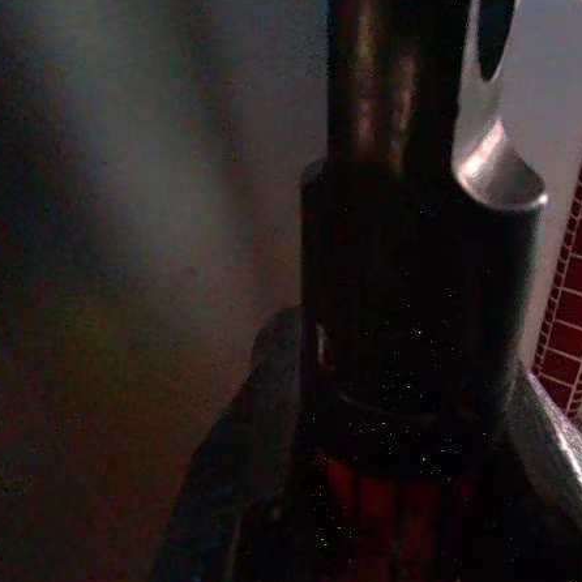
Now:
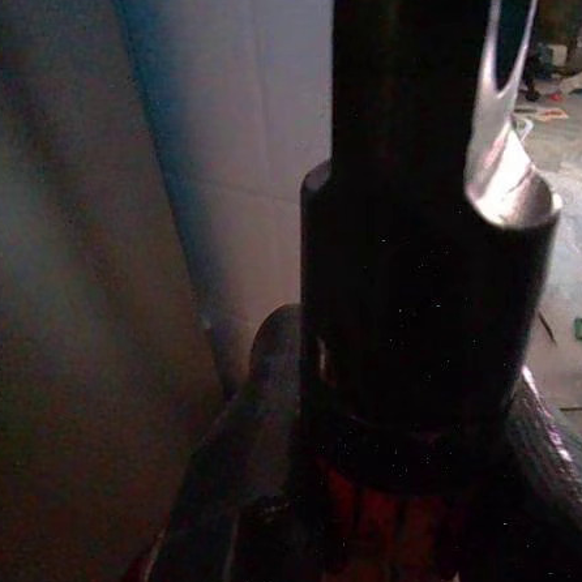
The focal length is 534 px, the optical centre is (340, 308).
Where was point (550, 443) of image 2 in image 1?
on the gripper
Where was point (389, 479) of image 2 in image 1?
on the gripper
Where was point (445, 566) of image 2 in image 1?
on the gripper
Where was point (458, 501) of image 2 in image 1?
on the gripper
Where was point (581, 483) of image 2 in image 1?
on the gripper
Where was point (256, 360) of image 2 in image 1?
on the gripper
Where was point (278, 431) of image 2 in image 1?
on the gripper
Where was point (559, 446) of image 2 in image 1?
on the gripper
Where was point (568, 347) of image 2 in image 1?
out of view
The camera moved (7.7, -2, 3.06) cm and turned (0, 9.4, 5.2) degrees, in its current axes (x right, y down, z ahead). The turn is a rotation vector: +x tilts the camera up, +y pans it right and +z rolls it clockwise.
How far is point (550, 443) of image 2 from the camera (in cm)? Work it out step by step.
In image 1: it moves with the camera, so can't triangulate
Depth by eye ≈ 6.4 cm
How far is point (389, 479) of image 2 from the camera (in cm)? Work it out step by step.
In image 1: it moves with the camera, so can't triangulate
Depth by eye ≈ 6.1 cm
